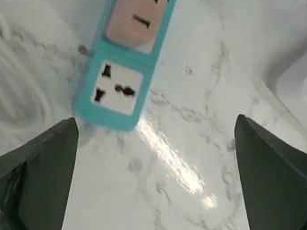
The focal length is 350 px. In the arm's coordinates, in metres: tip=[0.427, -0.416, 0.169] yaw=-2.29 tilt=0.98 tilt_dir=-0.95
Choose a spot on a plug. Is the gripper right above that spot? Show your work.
Plug: pixel (139, 14)
Where the gripper would land: (105, 117)
Gap right in the picture ≈ 0.014 m
Gap up in the picture ≈ 0.066 m
Picture right, in the arm's axes = (cos(yaw), sin(yaw)) = (cos(-2.29), sin(-2.29)) = (-0.659, -0.752)
Picture up, in the arm's axes = (-sin(yaw), cos(yaw)) = (0.752, -0.659)
Move = gap right × picture right + gap up × picture up = 0.014 × (-0.659, -0.752) + 0.066 × (0.752, -0.659) = (0.040, -0.054) m
New position = tip + move = (0.427, -0.416) + (0.040, -0.054) = (0.467, -0.470) m
Length of the move = √(0.040² + (-0.054)²) = 0.067 m
Lined up (within 0.02 m)? 0.067 ≥ 0.02, so no
